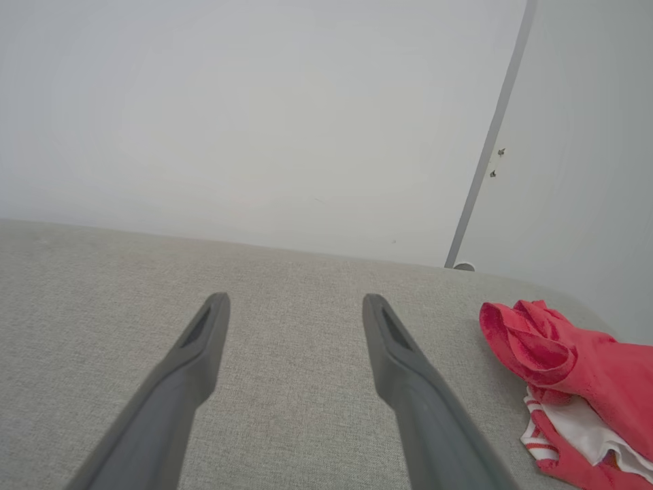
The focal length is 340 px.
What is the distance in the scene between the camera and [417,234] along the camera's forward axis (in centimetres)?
61.5

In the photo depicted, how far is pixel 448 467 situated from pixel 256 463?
164 millimetres

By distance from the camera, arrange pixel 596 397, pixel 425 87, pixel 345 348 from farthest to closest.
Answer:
pixel 425 87, pixel 345 348, pixel 596 397

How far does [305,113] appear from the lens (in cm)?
54.2

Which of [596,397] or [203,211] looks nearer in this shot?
[596,397]

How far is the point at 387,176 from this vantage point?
0.576 meters

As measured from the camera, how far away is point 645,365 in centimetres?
25.1

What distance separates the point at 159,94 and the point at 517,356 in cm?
59.3

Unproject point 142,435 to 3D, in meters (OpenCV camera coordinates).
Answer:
(-0.033, 0.034, 0.055)

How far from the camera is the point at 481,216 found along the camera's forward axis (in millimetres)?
647

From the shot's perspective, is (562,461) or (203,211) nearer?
(562,461)

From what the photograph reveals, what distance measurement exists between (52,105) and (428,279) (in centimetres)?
67.0

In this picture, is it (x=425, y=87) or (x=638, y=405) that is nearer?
(x=638, y=405)

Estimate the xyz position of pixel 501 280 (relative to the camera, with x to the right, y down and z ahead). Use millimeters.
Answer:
(226, 47, 458)

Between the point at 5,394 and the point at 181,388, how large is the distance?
9.28 inches

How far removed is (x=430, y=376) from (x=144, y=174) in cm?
64.1

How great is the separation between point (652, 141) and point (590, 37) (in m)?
0.204

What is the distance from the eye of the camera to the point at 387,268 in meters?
0.434

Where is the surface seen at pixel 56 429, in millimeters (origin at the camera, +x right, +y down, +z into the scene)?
(-166, 114, 181)

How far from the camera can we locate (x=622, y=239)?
2.150 feet

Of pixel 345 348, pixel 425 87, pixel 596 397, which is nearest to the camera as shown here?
pixel 596 397

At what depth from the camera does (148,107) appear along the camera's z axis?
1.786 feet

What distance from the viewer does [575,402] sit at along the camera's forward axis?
0.744ft
